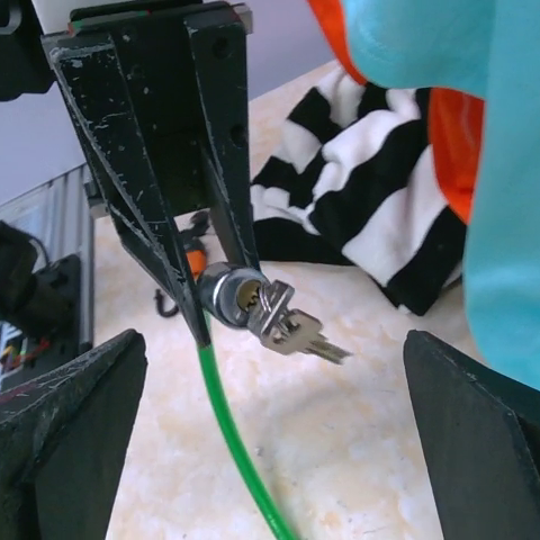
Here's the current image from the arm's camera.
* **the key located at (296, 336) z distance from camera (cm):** 15.4
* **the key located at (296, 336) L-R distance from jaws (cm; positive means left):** -0.5
